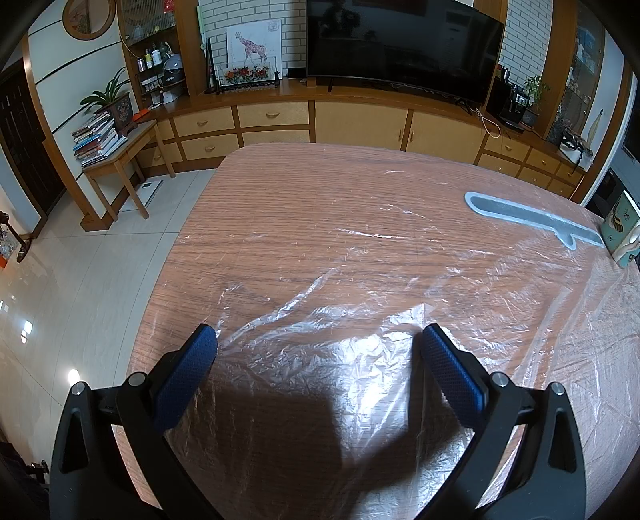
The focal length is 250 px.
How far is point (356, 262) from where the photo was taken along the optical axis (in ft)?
0.456

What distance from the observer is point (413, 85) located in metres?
1.160

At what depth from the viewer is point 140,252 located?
3.650 ft

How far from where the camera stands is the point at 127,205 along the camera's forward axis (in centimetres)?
135.5

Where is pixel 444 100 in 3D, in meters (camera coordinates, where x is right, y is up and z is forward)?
(0.869, 1.120, 1.254)

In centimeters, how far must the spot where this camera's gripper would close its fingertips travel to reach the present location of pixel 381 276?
4.5

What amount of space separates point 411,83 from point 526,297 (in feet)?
5.268

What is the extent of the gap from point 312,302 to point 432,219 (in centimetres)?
10.4

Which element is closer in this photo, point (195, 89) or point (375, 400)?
point (375, 400)

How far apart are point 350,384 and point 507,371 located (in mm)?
92

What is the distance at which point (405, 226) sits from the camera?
0.155m

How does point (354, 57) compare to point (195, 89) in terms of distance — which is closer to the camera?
point (354, 57)

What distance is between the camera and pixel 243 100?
45.66 inches

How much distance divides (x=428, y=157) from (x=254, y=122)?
1.406 meters

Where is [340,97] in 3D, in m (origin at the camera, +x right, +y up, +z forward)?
(0.126, 0.929, 1.149)

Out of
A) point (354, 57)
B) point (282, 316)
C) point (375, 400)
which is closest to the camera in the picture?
point (375, 400)

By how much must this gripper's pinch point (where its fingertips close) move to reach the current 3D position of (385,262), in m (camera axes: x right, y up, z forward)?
(0.039, 0.035, 0.008)

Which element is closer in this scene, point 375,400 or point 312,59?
point 375,400

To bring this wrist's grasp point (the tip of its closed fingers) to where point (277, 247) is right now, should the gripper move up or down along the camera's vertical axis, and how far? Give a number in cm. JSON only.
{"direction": "up", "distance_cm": 4.4}

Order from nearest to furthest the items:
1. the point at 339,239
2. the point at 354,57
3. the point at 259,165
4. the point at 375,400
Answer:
the point at 375,400 → the point at 339,239 → the point at 259,165 → the point at 354,57

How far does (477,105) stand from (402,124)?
67.0 centimetres

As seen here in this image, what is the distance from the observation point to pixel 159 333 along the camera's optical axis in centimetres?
11.1

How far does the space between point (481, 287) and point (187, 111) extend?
1712 mm

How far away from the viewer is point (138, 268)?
3.448 ft

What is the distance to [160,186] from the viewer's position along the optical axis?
1.449 metres

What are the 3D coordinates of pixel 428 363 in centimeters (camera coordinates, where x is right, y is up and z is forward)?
(5.1, -4.6, 9.8)

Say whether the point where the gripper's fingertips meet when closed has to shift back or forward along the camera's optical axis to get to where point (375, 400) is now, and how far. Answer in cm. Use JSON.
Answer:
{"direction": "back", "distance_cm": 3.4}
